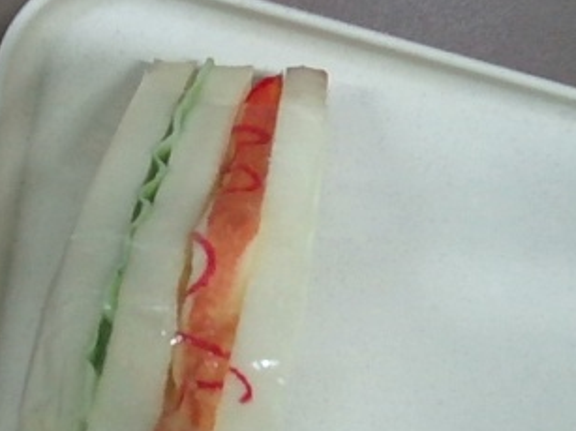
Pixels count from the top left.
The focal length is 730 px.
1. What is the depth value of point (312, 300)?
Its depth is about 9.0 in.
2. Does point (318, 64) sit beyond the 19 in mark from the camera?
No.
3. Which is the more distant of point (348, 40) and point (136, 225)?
Point (348, 40) sits farther back.
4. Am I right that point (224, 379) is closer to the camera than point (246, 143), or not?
Yes.
